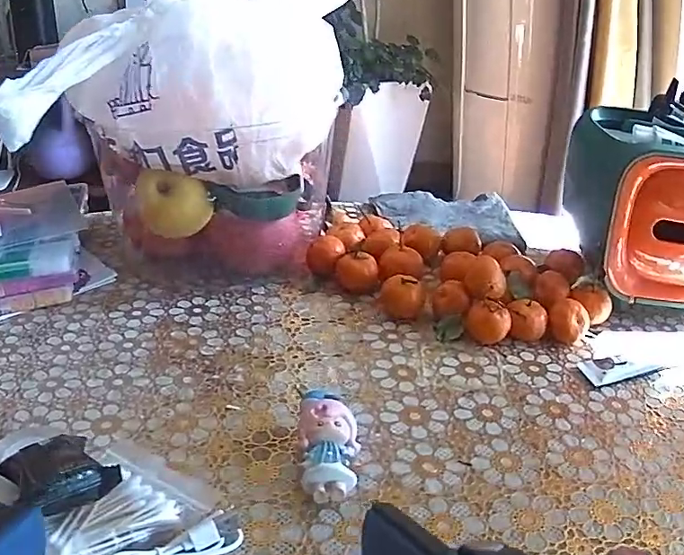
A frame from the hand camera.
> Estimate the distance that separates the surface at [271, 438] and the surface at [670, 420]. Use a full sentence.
Measured in 3D, the distance from the surface at [271, 438] to the surface at [670, 420] is 27.4 cm.
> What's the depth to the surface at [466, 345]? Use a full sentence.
In this image, the depth of the surface at [466, 345] is roughly 49.0 cm.
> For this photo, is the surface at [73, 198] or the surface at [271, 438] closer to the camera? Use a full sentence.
Weighing the surface at [73, 198] against the surface at [271, 438] for camera distance, the nearer is the surface at [271, 438].
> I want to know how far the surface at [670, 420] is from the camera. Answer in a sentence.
The camera's distance to the surface at [670, 420] comes out to 41.8 cm.
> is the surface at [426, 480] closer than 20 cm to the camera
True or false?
False
